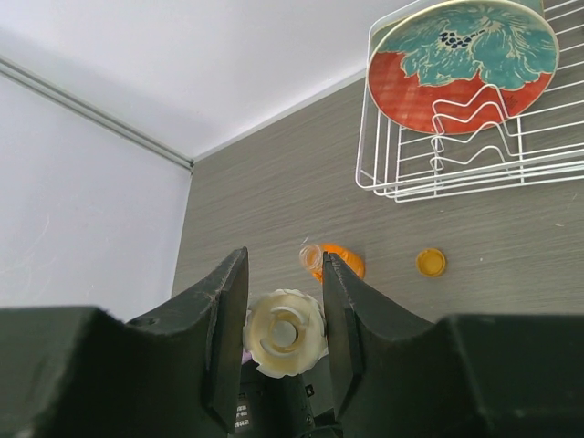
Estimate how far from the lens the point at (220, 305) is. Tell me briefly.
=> 9.2 centimeters, roughly.
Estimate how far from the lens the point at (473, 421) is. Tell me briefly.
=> 3.4 centimeters, roughly.
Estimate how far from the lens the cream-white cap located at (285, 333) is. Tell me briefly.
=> 12.6 centimeters, roughly.
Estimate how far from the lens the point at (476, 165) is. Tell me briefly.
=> 51.0 centimeters, roughly.
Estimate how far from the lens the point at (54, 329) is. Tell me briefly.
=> 3.4 centimeters, roughly.
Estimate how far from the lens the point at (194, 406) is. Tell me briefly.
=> 7.0 centimeters, roughly.
